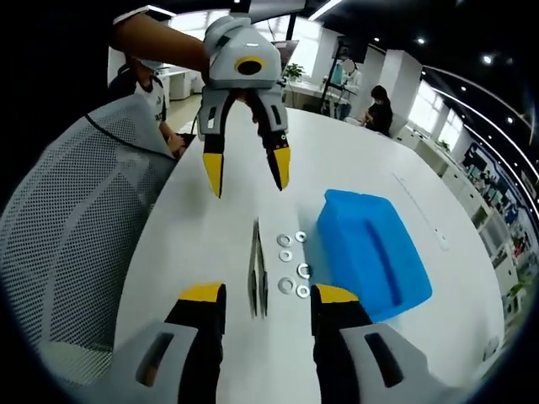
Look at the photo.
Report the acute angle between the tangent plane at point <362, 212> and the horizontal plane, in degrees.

85

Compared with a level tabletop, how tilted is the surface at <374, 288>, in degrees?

0

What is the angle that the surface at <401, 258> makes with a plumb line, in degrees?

5

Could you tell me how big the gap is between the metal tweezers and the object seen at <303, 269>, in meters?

0.03

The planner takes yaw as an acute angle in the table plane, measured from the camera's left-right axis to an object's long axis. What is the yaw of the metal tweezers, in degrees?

88

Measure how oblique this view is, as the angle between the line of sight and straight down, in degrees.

47

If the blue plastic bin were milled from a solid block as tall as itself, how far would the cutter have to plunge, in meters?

0.05

